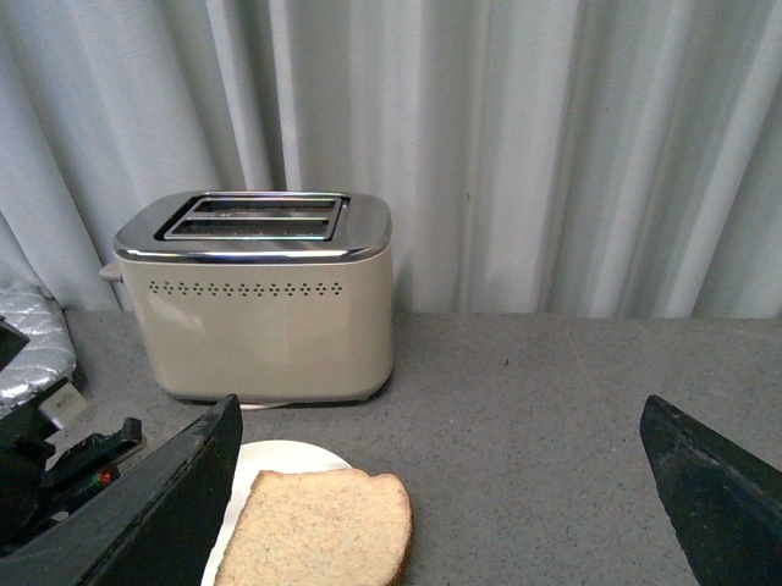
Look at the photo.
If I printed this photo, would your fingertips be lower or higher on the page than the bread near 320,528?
higher
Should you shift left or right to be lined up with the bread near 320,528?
left
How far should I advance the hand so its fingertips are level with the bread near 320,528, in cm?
approximately 15.1 centimeters
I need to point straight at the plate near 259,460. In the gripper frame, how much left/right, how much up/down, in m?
0.127 meters left, 0.274 meters down
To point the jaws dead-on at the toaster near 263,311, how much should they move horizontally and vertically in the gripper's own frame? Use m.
0.123 meters left, 0.157 meters down
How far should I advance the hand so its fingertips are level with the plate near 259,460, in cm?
approximately 22.7 centimeters
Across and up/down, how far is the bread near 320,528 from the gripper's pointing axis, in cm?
6.1 centimeters left, 25.9 centimeters down
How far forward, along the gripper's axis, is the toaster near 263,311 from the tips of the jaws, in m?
approximately 0.293 meters
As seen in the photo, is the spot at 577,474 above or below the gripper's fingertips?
below
